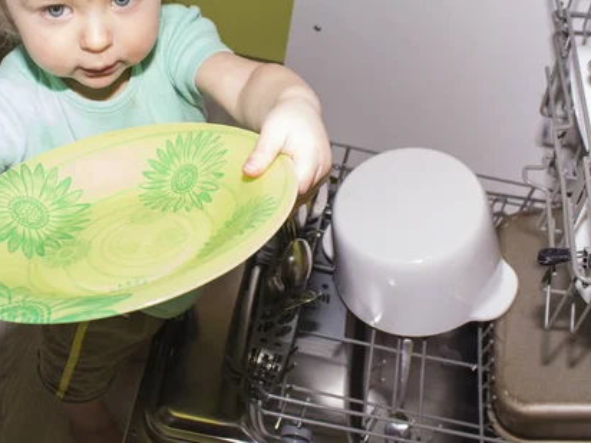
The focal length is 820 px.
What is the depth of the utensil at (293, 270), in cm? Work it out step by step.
Opposite edges: (301, 237), (280, 295)
True span ≈ 6.6 cm
Apparent span = sqrt((301 - 280)^2 + (295 - 237)^2) = 62 px
Depth = focal length * true span / apparent span = 820 * 6.6 / 62 = 87.3 cm
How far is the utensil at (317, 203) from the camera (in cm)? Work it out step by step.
Opposite edges: (322, 184), (317, 219)
True span ≈ 4.0 cm
Apparent span = sqrt((322 - 317)^2 + (219 - 184)^2) = 35 px
Depth = focal length * true span / apparent span = 820 * 4.0 / 35 = 93.7 cm
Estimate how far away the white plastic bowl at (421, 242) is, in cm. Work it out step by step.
Opposite edges: (333, 277), (518, 278)
True span ≈ 18.2 cm
Apparent span = sqrt((518 - 333)^2 + (278 - 277)^2) = 185 px
Depth = focal length * true span / apparent span = 820 * 18.2 / 185 = 80.7 cm
